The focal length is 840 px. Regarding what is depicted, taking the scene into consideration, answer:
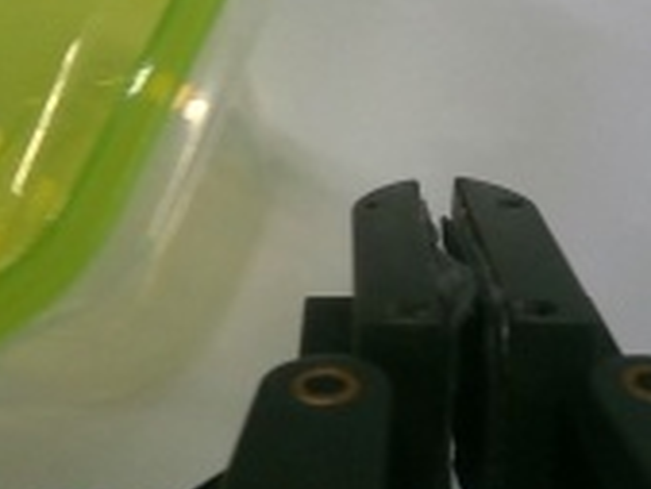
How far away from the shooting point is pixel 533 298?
0.262 ft

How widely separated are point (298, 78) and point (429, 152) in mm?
34

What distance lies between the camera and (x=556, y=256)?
88mm

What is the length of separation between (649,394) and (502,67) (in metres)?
0.102

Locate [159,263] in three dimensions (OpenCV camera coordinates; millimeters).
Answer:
(-32, 4, 165)

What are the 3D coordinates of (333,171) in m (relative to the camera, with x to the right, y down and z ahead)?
(0.002, -0.014, 0.162)

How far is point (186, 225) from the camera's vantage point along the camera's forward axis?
0.546 feet

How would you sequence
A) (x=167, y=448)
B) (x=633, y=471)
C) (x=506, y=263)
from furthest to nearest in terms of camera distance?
(x=167, y=448) > (x=506, y=263) > (x=633, y=471)

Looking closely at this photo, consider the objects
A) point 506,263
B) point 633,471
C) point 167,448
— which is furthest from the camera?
point 167,448

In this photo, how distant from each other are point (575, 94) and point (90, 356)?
0.339 feet

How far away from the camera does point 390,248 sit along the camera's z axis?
92 mm

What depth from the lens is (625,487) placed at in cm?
6.2

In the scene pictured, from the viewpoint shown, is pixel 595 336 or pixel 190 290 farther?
pixel 190 290

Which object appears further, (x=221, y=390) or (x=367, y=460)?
(x=221, y=390)

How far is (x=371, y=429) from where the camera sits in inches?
2.64

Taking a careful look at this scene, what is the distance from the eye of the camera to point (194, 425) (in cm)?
14.9

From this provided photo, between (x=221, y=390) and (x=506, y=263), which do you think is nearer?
(x=506, y=263)

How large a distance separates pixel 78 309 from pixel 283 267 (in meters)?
0.042

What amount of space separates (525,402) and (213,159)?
0.352 feet

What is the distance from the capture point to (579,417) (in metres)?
0.072

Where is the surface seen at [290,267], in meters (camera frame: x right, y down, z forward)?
(-0.006, 0.004, 0.156)

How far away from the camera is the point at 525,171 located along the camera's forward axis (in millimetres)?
150

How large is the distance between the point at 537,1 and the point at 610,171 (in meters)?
0.041
